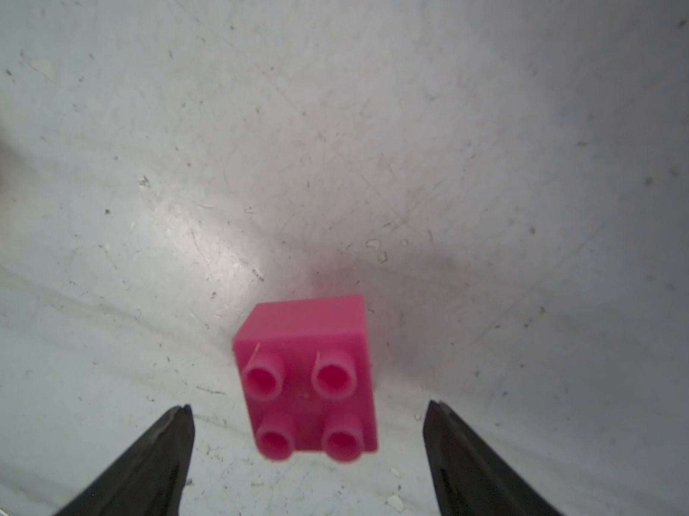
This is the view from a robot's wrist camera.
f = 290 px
please estimate depth for the point at (x=143, y=86)
In centimeters, please.
8.4
For this image, determine the depth of the point at (x=483, y=315). In centimeters, please.
10.3
How far is the point at (x=599, y=150) from the point at (x=483, y=315), in centimeters?
5.3
Which of the point at (x=333, y=465) or the point at (x=599, y=150) is the shorter distance from the camera?
point at (x=599, y=150)
Camera distance of the point at (x=236, y=46), in centimeters?
8.2
Camera-to-point at (x=140, y=142) range, in centimeters?
8.9
Find the depth of the point at (x=447, y=115). In centimeters, please.
8.7
